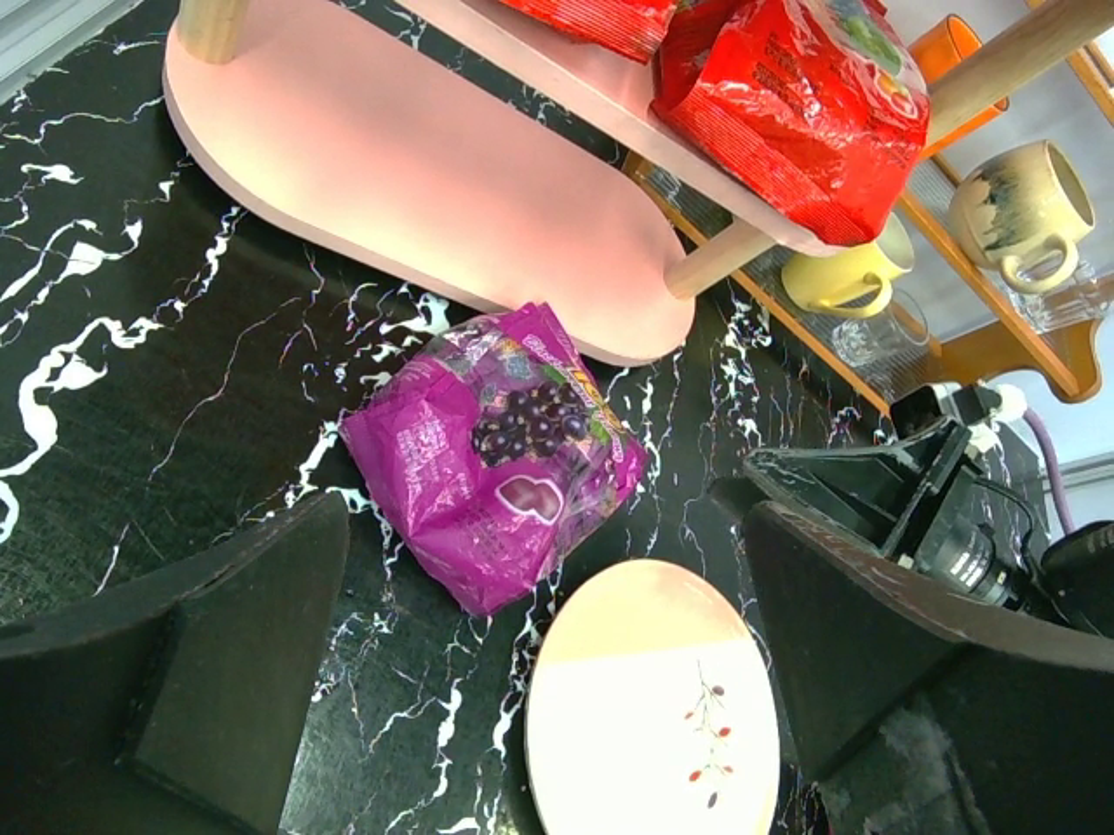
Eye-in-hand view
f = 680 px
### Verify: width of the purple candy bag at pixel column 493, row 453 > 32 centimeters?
no

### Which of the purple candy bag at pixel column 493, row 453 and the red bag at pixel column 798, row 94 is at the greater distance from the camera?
purple candy bag

